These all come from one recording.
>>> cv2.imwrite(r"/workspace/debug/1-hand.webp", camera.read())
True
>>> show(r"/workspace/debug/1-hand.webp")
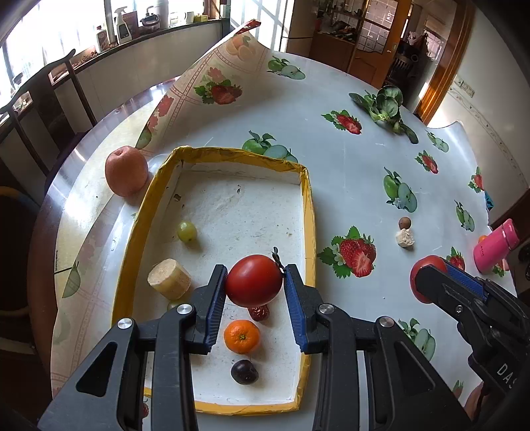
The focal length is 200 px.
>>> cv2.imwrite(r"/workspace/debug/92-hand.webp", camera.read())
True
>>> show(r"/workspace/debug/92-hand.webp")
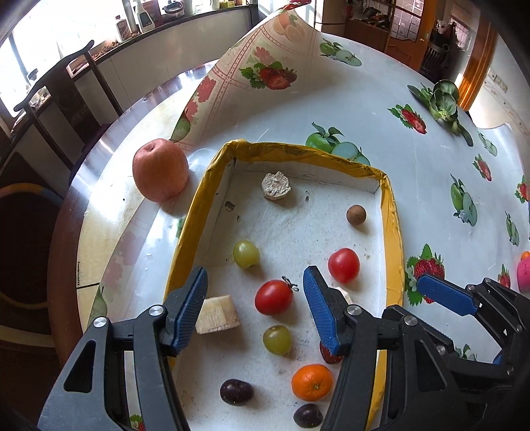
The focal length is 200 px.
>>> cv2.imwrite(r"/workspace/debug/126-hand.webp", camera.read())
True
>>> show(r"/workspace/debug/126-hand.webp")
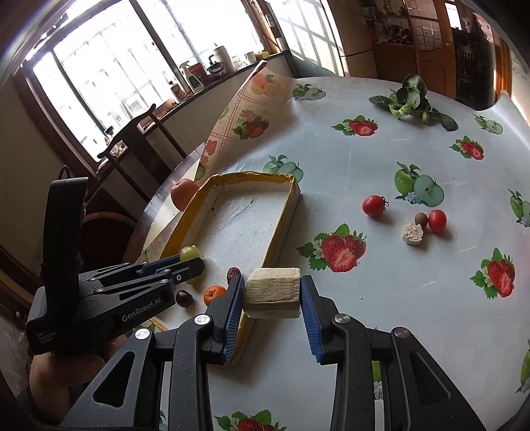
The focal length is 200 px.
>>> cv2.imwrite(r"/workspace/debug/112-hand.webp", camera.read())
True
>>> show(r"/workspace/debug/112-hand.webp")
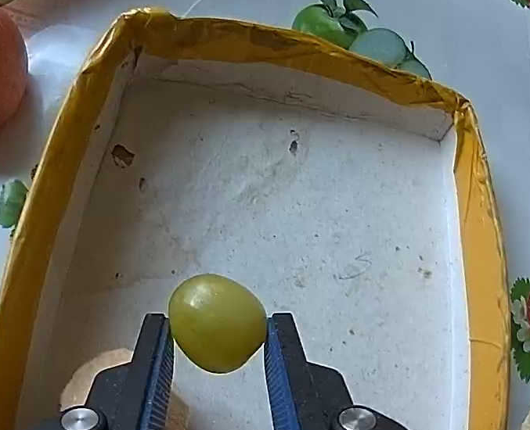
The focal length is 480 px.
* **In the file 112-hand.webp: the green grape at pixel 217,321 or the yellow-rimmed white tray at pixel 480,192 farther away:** The yellow-rimmed white tray
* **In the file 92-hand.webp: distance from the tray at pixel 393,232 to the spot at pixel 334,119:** 180 mm
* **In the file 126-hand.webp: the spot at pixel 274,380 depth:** 188 mm
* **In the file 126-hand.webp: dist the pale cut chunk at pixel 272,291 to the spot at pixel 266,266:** 138 mm
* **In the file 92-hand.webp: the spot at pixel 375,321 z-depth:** 66 mm
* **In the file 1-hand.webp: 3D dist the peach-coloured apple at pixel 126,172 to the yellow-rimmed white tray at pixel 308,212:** 246 mm
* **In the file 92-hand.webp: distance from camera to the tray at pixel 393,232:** 166 mm
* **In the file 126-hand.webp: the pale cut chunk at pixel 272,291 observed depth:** 116 mm
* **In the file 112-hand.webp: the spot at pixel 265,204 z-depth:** 228 mm
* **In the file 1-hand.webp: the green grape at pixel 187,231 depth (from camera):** 225 mm
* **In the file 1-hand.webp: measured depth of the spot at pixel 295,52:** 1204 mm
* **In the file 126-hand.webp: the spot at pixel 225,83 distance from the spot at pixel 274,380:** 1570 mm
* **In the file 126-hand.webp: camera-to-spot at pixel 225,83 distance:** 1155 mm
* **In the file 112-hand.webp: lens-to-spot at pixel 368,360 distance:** 206 mm
